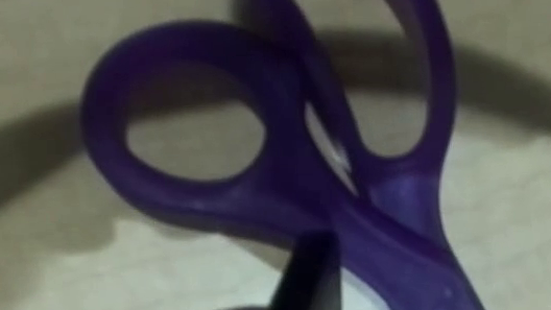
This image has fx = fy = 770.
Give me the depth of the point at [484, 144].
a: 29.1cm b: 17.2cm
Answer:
b: 17.2cm
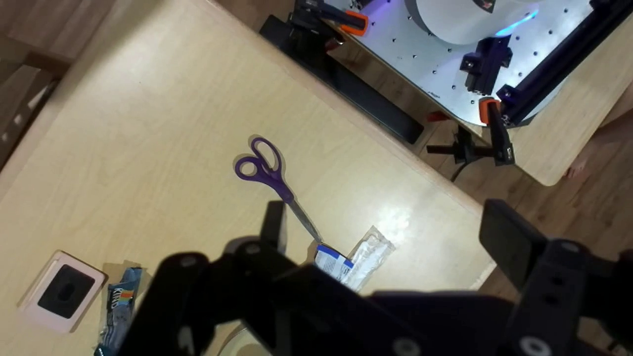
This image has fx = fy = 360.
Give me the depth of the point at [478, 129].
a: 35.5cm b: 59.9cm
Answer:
b: 59.9cm
